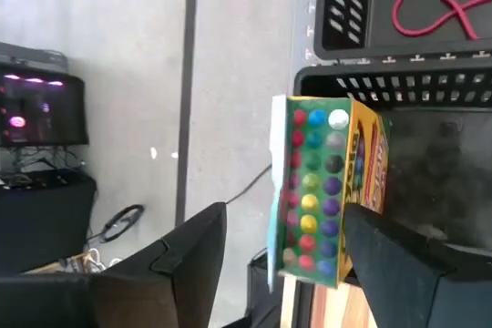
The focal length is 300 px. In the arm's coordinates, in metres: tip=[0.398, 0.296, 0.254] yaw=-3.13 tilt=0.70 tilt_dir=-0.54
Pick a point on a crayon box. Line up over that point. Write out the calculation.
Crayon box: pixel (325, 189)
Going straight down, the gripper lands at: (292, 216)
Error right in the image ≈ 0.012 m
Error up in the image ≈ 0.011 m
Image right, in the arm's axes = (cos(yaw), sin(yaw)) = (cos(-3.13), sin(-3.13)) = (-1.000, -0.012)
Image up, in the arm's axes = (-sin(yaw), cos(yaw)) = (0.012, -1.000)
Move = error right * image right + error up * image up = 0.012 * (-1.000, -0.012) + 0.011 * (0.012, -1.000) = (-0.012, -0.011) m
New position = tip + move = (0.398, 0.296) + (-0.012, -0.011) = (0.386, 0.285) m
Distance to move = sqrt((-0.012)^2 + (-0.011)^2) = 0.016 m
Lined up to begin with (within 0.02 m)? 0.016 < 0.02, so yes
